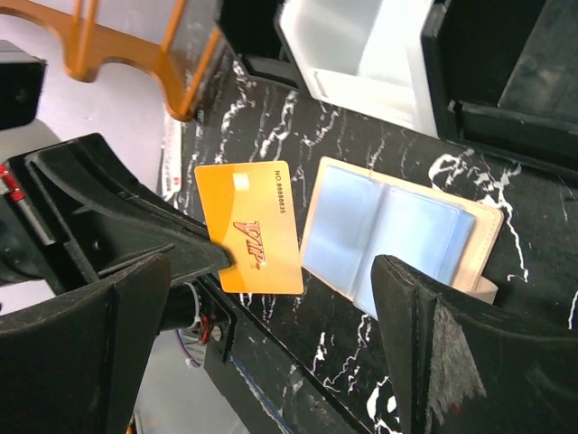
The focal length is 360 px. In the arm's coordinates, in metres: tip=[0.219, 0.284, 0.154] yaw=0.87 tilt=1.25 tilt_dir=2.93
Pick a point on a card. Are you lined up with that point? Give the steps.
Card: pixel (246, 198)
Going straight down, the gripper lands at: (437, 260)
Offset right in the image ≈ -0.045 m
Offset up in the image ≈ 0.034 m
Image right, in the arm's axes = (cos(yaw), sin(yaw)) = (cos(0.87), sin(0.87)) = (0.645, 0.764)
Image up, in the arm's axes = (-sin(yaw), cos(yaw)) = (-0.764, 0.645)
Move = offset right * image right + offset up * image up = -0.045 * (0.645, 0.764) + 0.034 * (-0.764, 0.645) = (-0.055, -0.012) m
Target = tip + move = (0.219, 0.284) + (-0.055, -0.012) = (0.164, 0.272) m
Length of the move = sqrt((-0.055)^2 + (-0.012)^2) = 0.056 m
Lined up (within 0.02 m)? 0.056 >= 0.02, so no
